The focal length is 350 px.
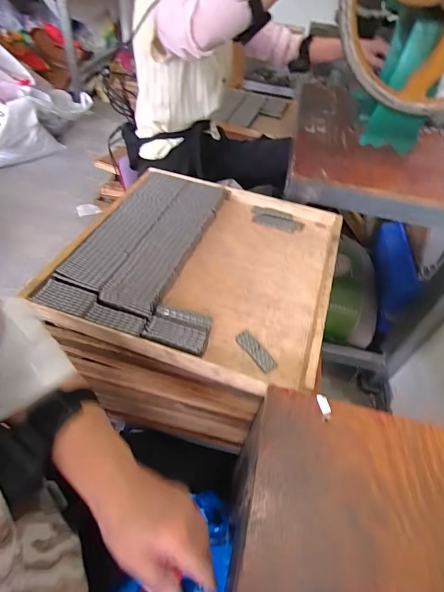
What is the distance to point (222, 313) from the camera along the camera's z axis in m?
0.509

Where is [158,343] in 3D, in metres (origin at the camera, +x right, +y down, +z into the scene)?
(-0.080, 0.059, 0.443)

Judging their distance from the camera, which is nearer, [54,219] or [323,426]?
[323,426]

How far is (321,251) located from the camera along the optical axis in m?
0.625

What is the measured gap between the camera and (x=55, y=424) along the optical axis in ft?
1.027

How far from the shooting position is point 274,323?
500 mm

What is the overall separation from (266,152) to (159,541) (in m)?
1.088

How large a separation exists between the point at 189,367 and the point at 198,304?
106 millimetres

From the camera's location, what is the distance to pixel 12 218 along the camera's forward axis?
5.557ft

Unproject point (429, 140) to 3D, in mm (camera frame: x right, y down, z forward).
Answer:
(539, -404, 917)

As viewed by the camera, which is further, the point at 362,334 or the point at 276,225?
the point at 362,334

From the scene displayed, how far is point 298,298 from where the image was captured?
21.24 inches

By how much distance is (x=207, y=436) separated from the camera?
57.2cm

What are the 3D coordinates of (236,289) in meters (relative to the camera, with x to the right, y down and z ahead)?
(0.022, -0.010, 0.539)

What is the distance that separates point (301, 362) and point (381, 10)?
1741mm

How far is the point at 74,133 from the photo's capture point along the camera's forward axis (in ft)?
7.407

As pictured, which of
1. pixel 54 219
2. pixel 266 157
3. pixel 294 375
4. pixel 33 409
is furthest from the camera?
pixel 54 219

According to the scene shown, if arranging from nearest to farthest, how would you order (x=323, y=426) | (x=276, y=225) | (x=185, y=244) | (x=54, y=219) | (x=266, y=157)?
(x=323, y=426) < (x=185, y=244) < (x=276, y=225) < (x=266, y=157) < (x=54, y=219)

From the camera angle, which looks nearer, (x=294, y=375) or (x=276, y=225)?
(x=294, y=375)

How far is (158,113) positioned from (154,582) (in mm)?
921

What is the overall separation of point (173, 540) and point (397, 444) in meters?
0.233

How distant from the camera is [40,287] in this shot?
48.7 centimetres

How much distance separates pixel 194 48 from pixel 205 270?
1.271 ft
